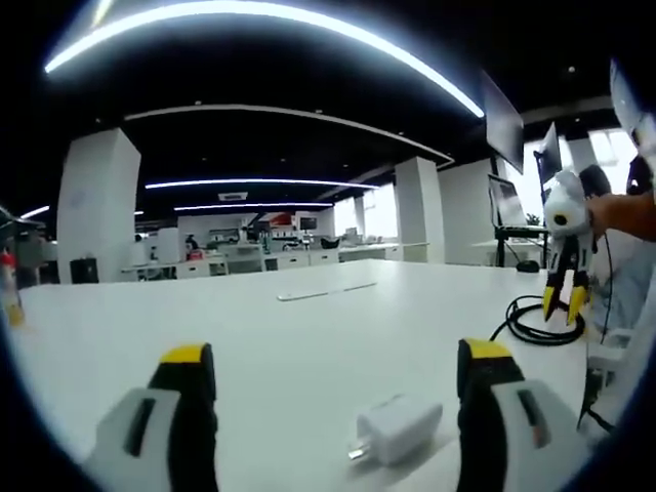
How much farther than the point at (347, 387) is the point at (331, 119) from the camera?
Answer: 2.61 m
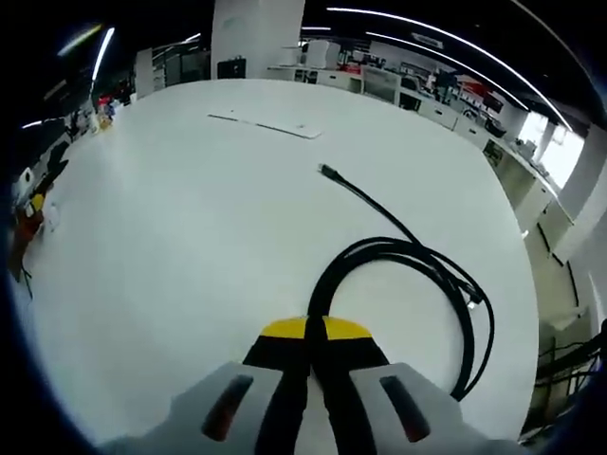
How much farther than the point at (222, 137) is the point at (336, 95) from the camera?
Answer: 0.36 m
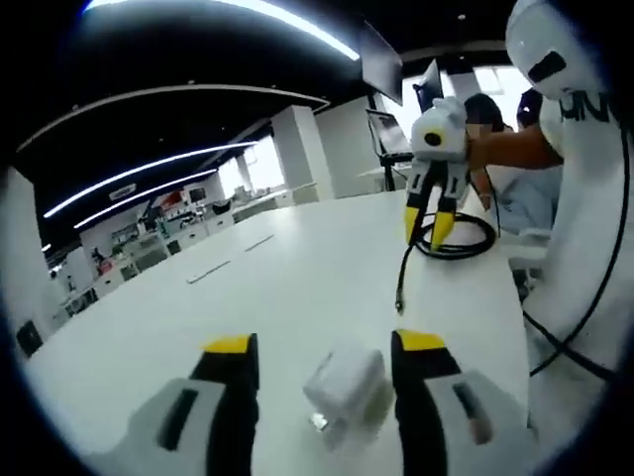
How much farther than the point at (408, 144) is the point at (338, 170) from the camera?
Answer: 4.43 m
